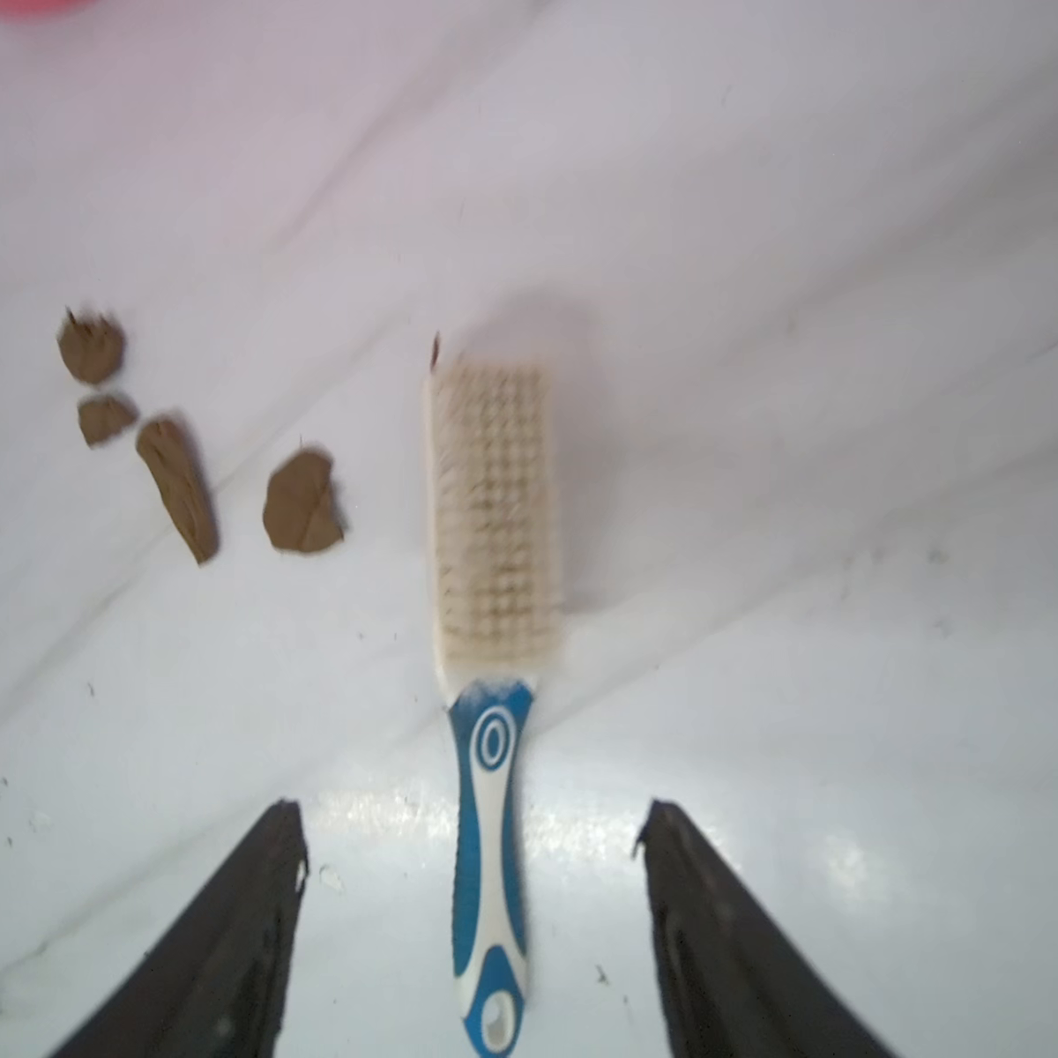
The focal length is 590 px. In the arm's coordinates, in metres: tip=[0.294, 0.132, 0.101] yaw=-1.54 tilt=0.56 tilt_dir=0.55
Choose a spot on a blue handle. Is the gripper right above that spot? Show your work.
Blue handle: at (491, 711)
Spot straight below the gripper: (560, 692)
Offset right in the image ≈ -0.019 m
Offset up in the image ≈ -0.005 m
Image right, in the arm's axes = (cos(yaw), sin(yaw)) = (cos(-1.54), sin(-1.54)) = (0.031, -1.000)
Image up, in the arm's axes = (-sin(yaw), cos(yaw)) = (1.000, 0.031)
Move = offset right * image right + offset up * image up = -0.019 * (0.031, -1.000) + (-0.005) * (1.000, 0.031) = (-0.006, 0.019) m
Target = tip + move = (0.294, 0.132) + (-0.006, 0.019) = (0.288, 0.151) m
Distance to move = sqrt((-0.006)^2 + 0.019^2) = 0.01992 m
Lined up (within 0.02 m)? 0.01992 < 0.02, so yes
